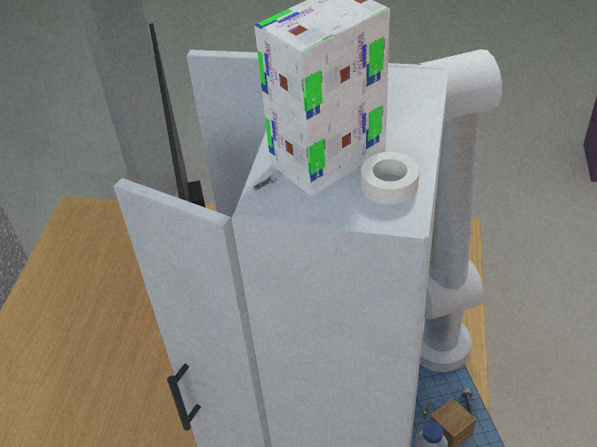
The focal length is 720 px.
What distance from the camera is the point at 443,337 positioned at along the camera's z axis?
4.275ft

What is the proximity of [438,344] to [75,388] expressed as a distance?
686mm

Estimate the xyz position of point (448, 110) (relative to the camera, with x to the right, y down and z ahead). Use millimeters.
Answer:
(202, -153, 985)

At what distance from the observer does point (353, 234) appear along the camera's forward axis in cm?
65.2

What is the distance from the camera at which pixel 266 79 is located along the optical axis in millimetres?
640

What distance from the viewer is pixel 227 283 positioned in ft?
2.388

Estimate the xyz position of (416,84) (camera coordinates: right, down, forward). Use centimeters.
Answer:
(12.9, -15.3, 80.4)

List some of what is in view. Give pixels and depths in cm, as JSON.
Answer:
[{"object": "box", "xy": [324, 88], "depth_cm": 61.5}, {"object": "cube", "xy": [454, 422], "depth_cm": 121.2}]

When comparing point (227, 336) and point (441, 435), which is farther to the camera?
point (441, 435)

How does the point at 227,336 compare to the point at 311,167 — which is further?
the point at 227,336

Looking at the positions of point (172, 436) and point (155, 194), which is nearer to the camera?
point (155, 194)

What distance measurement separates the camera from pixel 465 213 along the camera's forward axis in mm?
1121

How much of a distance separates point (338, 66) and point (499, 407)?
1642mm

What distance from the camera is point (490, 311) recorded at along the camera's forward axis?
2264 mm

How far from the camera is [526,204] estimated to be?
258.8 cm

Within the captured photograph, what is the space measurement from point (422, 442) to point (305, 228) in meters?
0.606

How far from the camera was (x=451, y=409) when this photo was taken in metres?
1.230

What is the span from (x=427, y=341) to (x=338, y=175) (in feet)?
2.367
